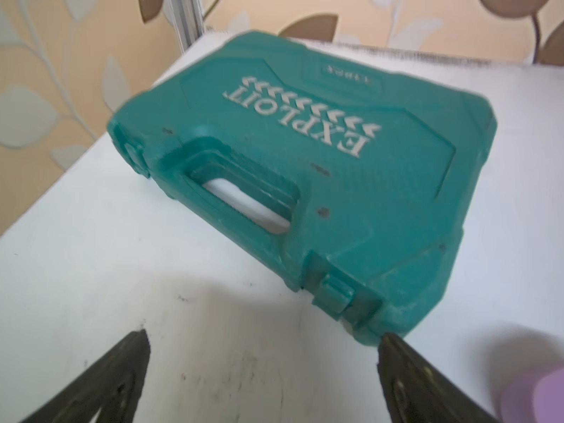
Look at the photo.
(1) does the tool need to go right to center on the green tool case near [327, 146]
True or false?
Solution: true
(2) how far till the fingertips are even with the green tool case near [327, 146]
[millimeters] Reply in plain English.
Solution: Depth-wise, along the approach, the green tool case near [327, 146] lies in front of the fingers by 91 millimeters.
